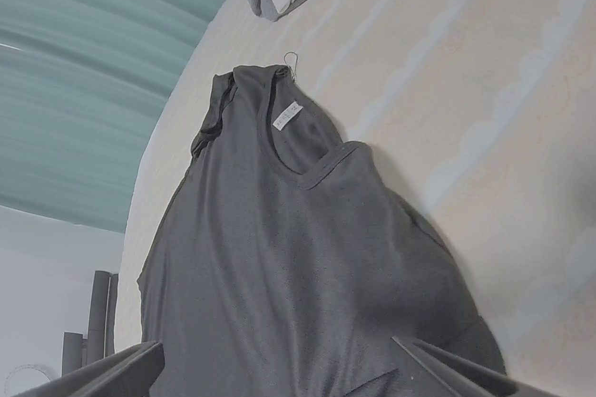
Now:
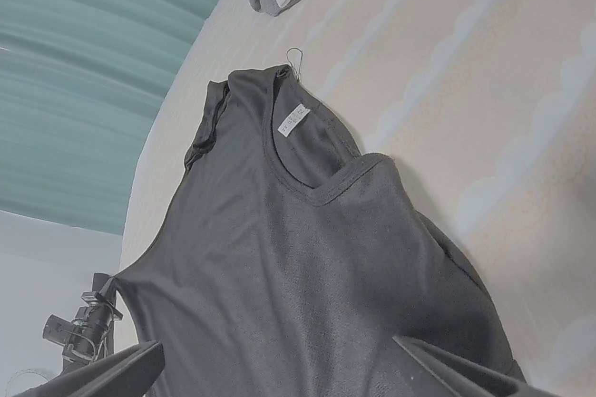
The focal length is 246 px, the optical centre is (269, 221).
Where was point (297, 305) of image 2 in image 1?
[286, 279]
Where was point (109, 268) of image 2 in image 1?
[110, 266]
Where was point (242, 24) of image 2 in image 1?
[244, 28]
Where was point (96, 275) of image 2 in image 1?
[98, 273]
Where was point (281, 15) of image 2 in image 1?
[280, 20]
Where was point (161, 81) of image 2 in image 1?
[165, 82]
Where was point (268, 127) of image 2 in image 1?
[263, 120]
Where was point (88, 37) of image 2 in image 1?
[93, 37]
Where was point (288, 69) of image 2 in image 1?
[286, 69]
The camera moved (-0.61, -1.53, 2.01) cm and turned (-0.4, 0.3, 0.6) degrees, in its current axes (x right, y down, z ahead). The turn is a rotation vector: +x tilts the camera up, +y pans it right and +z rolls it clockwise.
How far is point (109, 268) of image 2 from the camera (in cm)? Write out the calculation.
Same point in image 1: (110, 266)
Lens distortion: too large to triangulate
Depth by eye ≈ 221.3 cm
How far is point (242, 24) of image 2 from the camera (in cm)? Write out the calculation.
Same point in image 1: (244, 28)
Lens distortion: too large to triangulate
Depth by eye ≈ 43.2 cm
